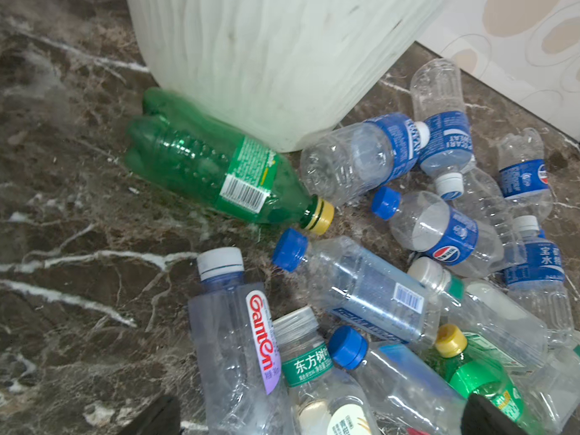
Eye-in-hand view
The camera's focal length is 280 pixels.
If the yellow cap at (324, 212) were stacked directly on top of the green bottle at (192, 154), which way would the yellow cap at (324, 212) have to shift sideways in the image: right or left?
left
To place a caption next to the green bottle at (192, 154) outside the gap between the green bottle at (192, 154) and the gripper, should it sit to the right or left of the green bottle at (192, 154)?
left
